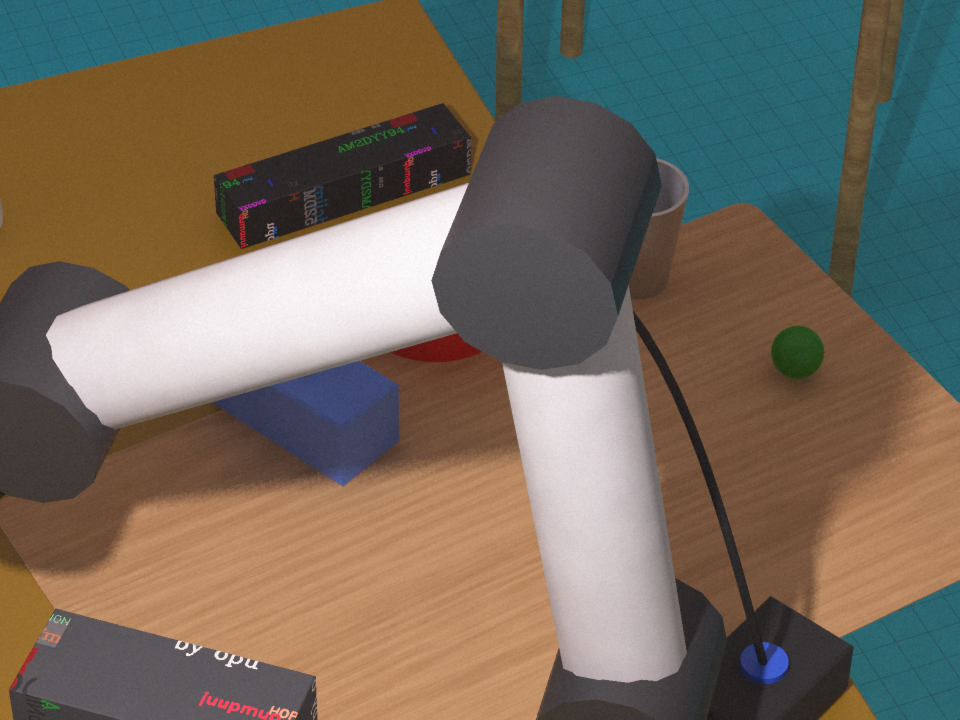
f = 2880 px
The distance between the camera and the box @ column 342, row 175 comes out to 2.12 metres.
The range from the camera to the ball @ column 797, row 352 is 2.00 metres.
Measured from the camera, the spot at column 498, row 285 is 1.39 metres away.
